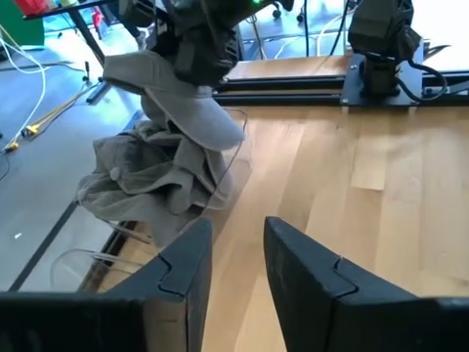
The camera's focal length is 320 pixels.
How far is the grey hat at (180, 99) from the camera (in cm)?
39.4
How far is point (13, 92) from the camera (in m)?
3.772
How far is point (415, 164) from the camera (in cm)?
47.0
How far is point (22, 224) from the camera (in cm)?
211.4
